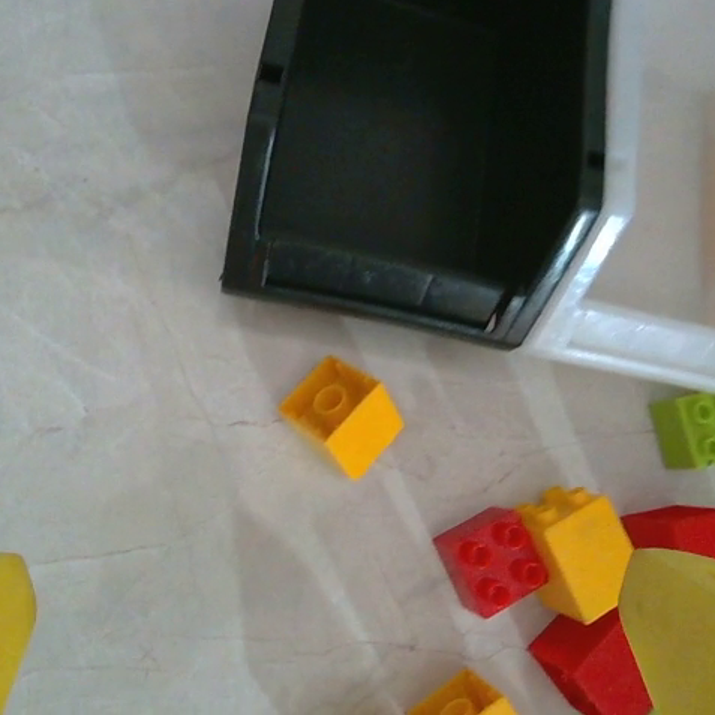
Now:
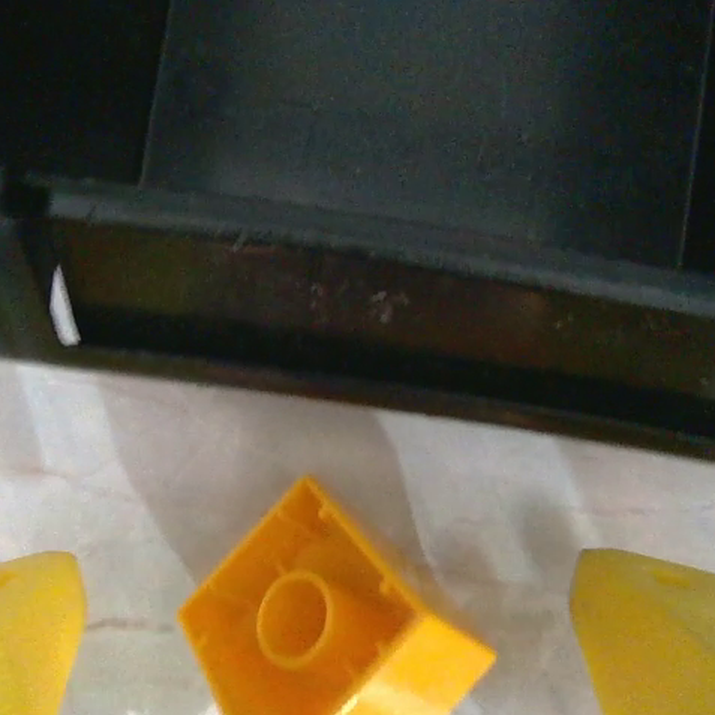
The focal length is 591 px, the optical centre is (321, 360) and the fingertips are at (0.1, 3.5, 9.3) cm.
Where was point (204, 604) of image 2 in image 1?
[292, 402]
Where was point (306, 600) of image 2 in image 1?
[332, 398]
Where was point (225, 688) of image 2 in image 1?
[302, 424]
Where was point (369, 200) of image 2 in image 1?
[365, 239]
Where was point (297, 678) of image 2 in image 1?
[331, 421]
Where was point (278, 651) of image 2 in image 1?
[322, 409]
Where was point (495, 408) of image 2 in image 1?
[398, 315]
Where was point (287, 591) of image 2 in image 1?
[325, 394]
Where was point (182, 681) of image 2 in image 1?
[272, 448]
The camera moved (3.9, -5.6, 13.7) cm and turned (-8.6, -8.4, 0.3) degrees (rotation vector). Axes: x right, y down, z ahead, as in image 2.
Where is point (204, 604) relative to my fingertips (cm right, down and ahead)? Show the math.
In image 1: (292, 402)
Lens distortion: small
Corrected for the turn = (292, 402) rotated by (8.6, 8.4, -0.3) degrees = (379, 313)
Disparity in y = 313 - 604 = -291 px
Pixels from centre = 313 - 360 = -47 px
Depth = (focal length * move down - pixels from centre * move ahead) / disparity = (591 * (-5.6) - (-47) * 13.7) / (-291) = (-3309.6 - (-643.9)) / (-291) = -2665.7 / (-291) = 9.2 cm
Right of the camera = (x - centre x) * depth / focal length = (204 - 321) * 9.2 / 591 = -1.8 cm
Down from the camera = (y - centre y) * depth / focal length = (604 - 360) * 9.2 / 591 = 3.8 cm
Offset = (right, down, depth) - fingertips = (-1.8, 3.8, 9.2) - (0.1, 3.5, 9.3) = (-1.9, 0.3, -0.1) cm
Between the fingers? yes
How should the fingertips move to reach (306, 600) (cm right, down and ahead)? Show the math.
In image 1: (332, 398)
Lens distortion: small
Corrected for the turn = (332, 398) rotated by (8.6, 8.4, -0.3) degrees = (420, 309)
Disparity in y = 309 - 600 = -291 px
Pixels from centre = 309 - 360 = -51 px
Depth = (focal length * move down - pixels from centre * move ahead) / disparity = (591 * (-5.6) - (-51) * 13.7) / (-291) = (-3309.6 - (-698.7)) / (-291) = -2610.9 / (-291) = 9.0 cm
Right of the camera = (x - centre x) * depth / focal length = (306 - 321) * 9.0 / 591 = -0.2 cm
Down from the camera = (y - centre y) * depth / focal length = (600 - 360) * 9.0 / 591 = 3.7 cm
Offset = (right, down, depth) - fingertips = (-0.2, 3.7, 9.0) - (0.1, 3.5, 9.3) = (-0.3, 0.2, -0.3) cm
Between the fingers? yes
